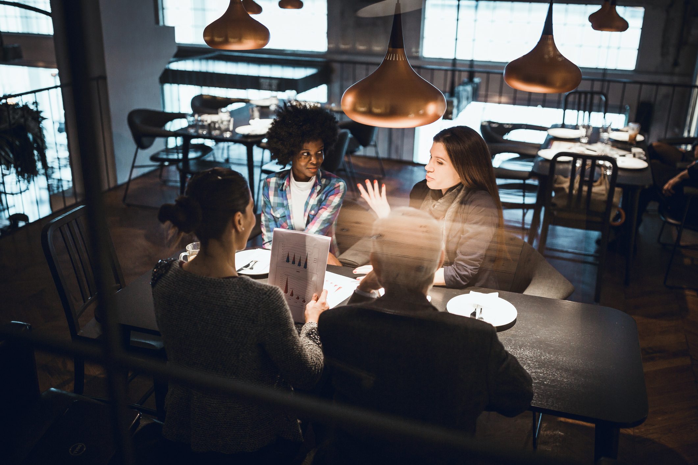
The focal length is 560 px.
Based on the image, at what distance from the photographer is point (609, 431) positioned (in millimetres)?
1360

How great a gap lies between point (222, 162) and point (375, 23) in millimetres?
5649

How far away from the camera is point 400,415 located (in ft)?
4.00

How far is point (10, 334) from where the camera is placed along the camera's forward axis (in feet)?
1.94

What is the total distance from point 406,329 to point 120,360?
699 millimetres

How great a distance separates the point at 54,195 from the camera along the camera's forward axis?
4.59 m

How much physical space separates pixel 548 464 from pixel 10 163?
4586mm

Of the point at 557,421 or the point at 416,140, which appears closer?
the point at 557,421

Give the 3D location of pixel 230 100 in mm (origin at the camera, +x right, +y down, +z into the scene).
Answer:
(-1168, -1303, 5527)

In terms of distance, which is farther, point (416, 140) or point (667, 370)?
point (416, 140)

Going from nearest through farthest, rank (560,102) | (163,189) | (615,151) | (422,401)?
(422,401) < (615,151) < (163,189) < (560,102)

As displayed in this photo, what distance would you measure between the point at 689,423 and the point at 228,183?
82.1 inches

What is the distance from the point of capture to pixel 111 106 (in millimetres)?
4965

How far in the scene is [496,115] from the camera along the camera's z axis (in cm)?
915

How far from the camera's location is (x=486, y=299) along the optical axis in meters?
1.73

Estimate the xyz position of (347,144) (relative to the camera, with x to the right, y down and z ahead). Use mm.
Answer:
(-11, -733, 4684)

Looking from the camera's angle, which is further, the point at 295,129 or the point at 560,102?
the point at 560,102

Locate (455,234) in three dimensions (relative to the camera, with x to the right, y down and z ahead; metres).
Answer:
(0.41, 0.01, 2.15)

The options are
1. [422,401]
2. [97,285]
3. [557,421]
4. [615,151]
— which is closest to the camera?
[97,285]

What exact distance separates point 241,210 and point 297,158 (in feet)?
3.39

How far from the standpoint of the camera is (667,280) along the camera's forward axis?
3512mm

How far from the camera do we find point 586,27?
9.30 m

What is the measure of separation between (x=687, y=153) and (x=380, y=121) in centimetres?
379
